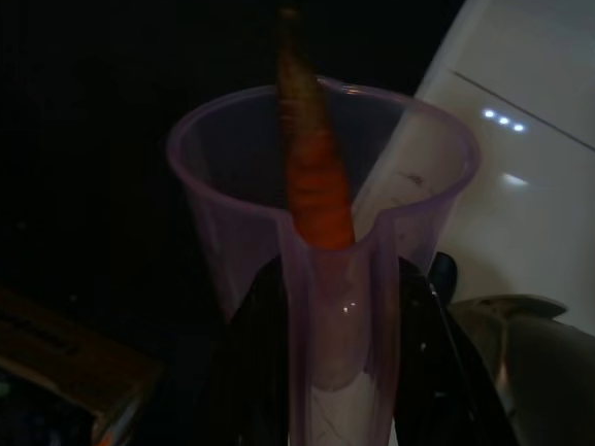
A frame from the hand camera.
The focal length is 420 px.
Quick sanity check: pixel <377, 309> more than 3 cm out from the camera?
yes
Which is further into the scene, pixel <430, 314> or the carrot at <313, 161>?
Looks like the carrot at <313, 161>.
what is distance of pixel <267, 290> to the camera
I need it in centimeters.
It's roughly 8.2 cm from the lens.
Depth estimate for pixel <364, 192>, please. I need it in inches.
About 6.7 in from the camera.
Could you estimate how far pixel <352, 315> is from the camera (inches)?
I'd estimate 3.1 in.
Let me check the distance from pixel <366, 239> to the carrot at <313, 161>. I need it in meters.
I'd say 0.028 m.
